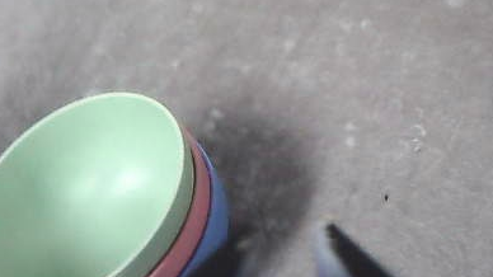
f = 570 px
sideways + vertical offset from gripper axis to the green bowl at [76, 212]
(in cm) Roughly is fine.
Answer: It's 15 cm to the left and 14 cm down in the gripper's frame.
